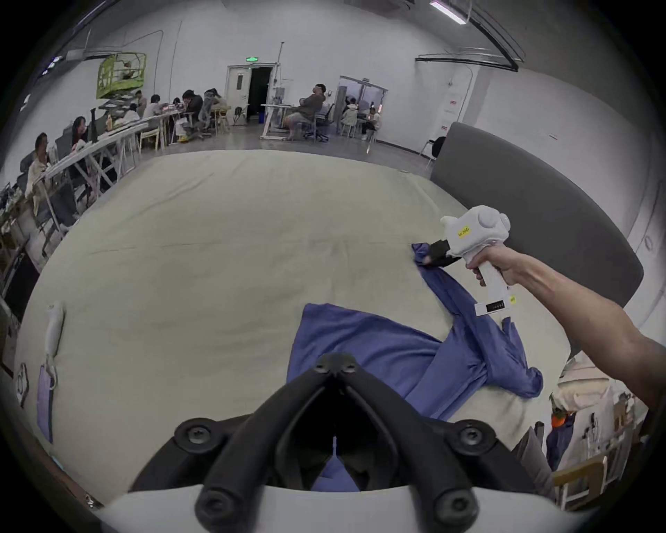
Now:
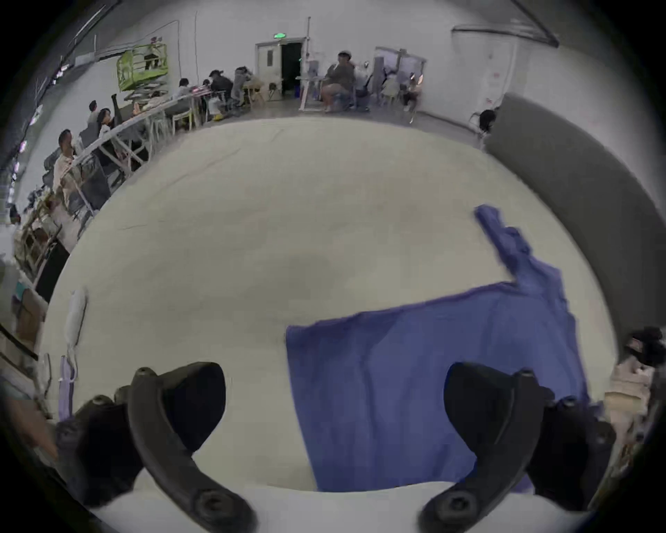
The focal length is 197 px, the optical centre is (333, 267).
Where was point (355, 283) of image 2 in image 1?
[296, 302]
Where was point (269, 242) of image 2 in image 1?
[228, 270]
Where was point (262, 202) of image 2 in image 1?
[222, 234]
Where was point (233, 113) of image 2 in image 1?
[198, 136]
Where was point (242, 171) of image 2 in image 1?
[205, 204]
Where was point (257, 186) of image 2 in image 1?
[218, 220]
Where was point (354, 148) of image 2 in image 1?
[304, 184]
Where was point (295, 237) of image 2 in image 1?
[248, 266]
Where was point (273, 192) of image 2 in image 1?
[232, 226]
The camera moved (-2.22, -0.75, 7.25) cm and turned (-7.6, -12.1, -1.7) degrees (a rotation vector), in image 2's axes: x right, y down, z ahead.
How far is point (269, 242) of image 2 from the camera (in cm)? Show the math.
In image 1: (228, 270)
Lens distortion: too large to triangulate
Estimated depth ≈ 29.6 cm
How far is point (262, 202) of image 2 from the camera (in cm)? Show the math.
In image 1: (222, 234)
Lens distortion: too large to triangulate
Estimated depth ≈ 35.9 cm
